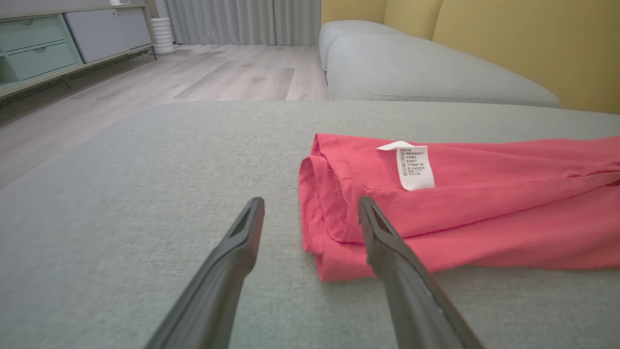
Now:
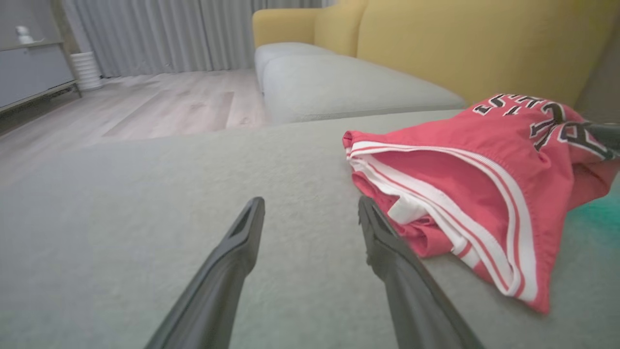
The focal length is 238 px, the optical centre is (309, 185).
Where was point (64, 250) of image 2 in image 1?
[178, 187]
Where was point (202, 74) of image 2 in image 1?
[265, 48]
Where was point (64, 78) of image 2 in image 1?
[144, 40]
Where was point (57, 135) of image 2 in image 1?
[135, 93]
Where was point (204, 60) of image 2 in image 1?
[268, 34]
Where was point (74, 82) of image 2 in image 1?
[152, 45]
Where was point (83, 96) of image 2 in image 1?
[158, 59]
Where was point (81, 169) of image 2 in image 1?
[180, 119]
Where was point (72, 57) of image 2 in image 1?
[152, 21]
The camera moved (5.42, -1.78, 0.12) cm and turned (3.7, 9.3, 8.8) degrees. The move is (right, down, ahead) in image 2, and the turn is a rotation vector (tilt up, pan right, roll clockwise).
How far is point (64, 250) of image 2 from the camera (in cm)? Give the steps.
Match in image 1: (178, 187)
Lens distortion: too large to triangulate
Depth by eye ≈ 18.2 cm
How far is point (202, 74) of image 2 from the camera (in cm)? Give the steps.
Match in image 1: (265, 48)
Lens distortion: small
Corrected for the turn = (265, 48) rotated by (-3.7, -9.3, -8.8) degrees = (206, 73)
Parallax in x = 206 - 202 = 4 px, too small to triangulate
Depth by eye ≈ 284.8 cm
